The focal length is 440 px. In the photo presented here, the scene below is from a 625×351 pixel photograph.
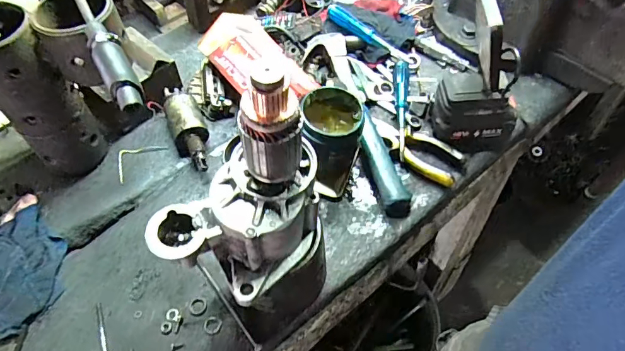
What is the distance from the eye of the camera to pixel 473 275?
4.566ft

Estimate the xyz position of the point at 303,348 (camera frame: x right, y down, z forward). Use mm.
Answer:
(-11, 223, 574)

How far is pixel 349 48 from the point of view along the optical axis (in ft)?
2.489

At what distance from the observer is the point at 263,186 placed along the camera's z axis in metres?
0.403

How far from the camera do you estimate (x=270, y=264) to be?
0.440 m

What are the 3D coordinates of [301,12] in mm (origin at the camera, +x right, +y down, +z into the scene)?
(-20, -300, 812)

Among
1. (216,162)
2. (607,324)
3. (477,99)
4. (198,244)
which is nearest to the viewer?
(607,324)

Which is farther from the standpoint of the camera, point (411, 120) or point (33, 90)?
point (411, 120)

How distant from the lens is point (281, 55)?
0.703m

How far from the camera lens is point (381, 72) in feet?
2.491

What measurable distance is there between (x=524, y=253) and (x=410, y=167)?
0.963 metres

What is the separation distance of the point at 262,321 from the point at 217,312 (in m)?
0.062

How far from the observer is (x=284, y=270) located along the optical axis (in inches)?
17.60

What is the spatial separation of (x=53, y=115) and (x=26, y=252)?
0.595 ft

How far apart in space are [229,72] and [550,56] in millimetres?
516

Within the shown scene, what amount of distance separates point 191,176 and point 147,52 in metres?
0.196

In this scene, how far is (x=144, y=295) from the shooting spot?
567 mm

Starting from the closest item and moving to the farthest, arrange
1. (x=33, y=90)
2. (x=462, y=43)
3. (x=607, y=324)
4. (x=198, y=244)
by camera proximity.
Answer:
(x=607, y=324), (x=198, y=244), (x=33, y=90), (x=462, y=43)

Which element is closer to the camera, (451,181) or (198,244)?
(198,244)

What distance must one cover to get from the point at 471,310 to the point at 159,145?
111.0 cm

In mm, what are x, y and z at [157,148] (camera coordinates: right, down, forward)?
(-235, -41, 678)

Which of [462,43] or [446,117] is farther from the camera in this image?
[462,43]

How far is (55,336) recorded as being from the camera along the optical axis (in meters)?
0.535
